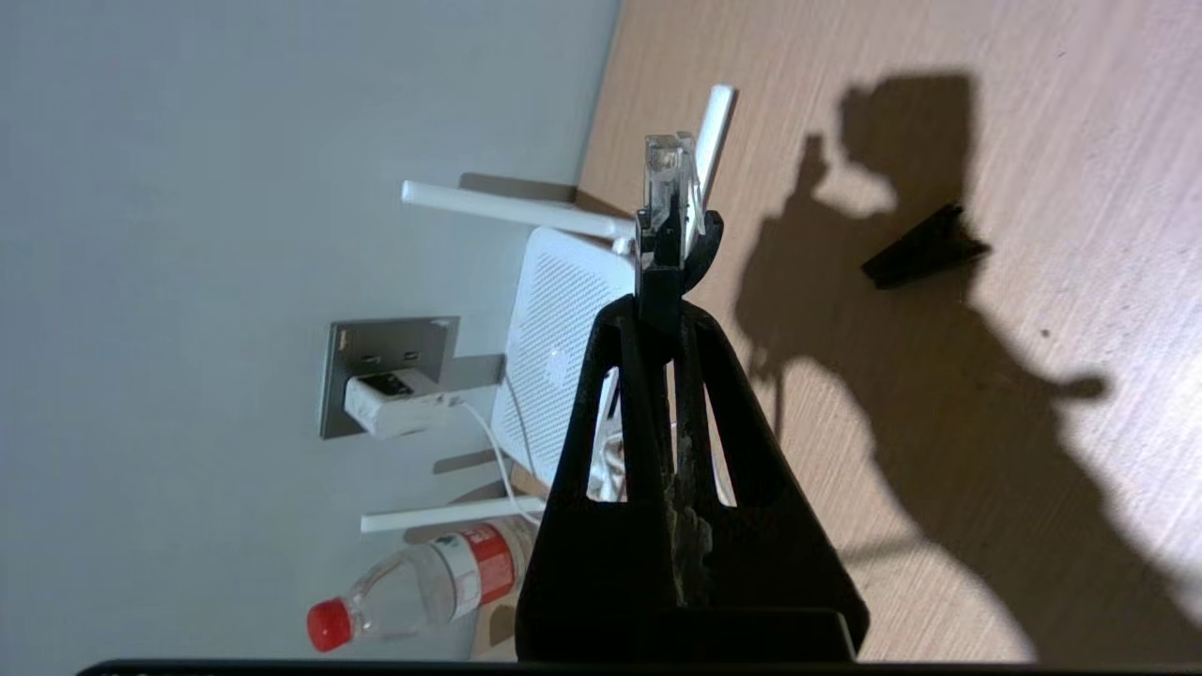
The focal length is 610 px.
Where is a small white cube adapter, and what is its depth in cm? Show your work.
Location: (394, 402)
Endpoints: (346, 411), (448, 394)
Apparent span = sqrt((448 - 346)**2 + (411 - 394)**2) = 103 px
Actual span ~ 7.2 cm
Depth = focal length * actual span / apparent span = 610 * 7.2 / 103 = 42.6 cm
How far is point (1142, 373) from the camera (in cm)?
29.0
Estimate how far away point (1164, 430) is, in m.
0.285
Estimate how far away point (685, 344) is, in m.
0.123
